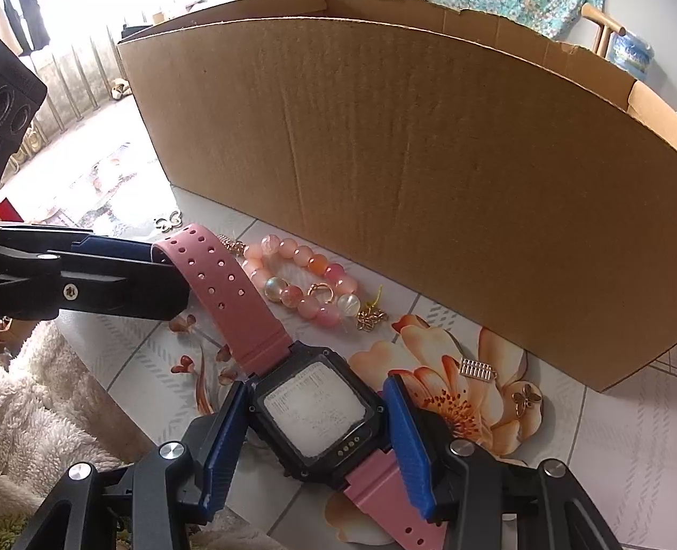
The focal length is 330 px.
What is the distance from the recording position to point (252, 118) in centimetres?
11.7

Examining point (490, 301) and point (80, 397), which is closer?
point (490, 301)

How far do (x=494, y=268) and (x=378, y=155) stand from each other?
0.184 ft

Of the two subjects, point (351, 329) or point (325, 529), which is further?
point (351, 329)

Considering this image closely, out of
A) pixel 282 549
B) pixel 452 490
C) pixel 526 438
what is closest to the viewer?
pixel 452 490

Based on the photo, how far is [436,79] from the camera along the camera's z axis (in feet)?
0.233

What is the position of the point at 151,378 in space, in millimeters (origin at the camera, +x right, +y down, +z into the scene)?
(-82, 44, 122)

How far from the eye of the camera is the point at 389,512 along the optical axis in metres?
0.087

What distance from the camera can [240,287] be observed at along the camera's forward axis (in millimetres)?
127

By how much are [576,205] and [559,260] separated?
22mm

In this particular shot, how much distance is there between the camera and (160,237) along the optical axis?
6.89 inches

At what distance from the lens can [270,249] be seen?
0.161 metres

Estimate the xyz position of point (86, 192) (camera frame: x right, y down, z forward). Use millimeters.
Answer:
(-207, -76, 208)

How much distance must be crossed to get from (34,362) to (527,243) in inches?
11.88

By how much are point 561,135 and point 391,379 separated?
9.5 cm

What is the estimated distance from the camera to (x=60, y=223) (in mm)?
204

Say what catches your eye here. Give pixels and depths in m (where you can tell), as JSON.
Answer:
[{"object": "pink watch", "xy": [313, 414], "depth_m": 0.106}, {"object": "window", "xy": [51, 3]}, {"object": "big cardboard box", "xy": [425, 179], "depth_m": 0.099}]

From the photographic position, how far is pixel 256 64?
9.4 cm
